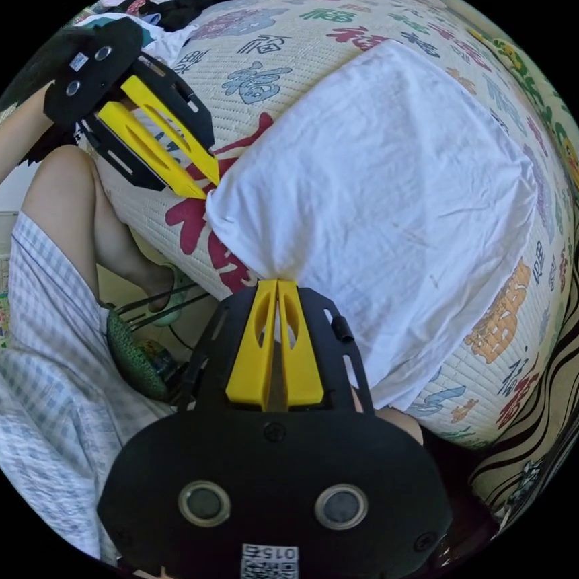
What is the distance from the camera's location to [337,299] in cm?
16.0

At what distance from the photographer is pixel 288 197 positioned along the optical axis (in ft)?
0.475

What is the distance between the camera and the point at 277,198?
0.470 ft

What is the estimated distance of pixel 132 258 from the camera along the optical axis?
38.3cm

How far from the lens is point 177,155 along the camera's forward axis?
16.9cm

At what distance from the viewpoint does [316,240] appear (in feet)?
0.493

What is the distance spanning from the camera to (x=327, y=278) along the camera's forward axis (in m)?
0.158

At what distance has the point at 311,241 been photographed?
0.151 meters

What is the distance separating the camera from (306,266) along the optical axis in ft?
0.510
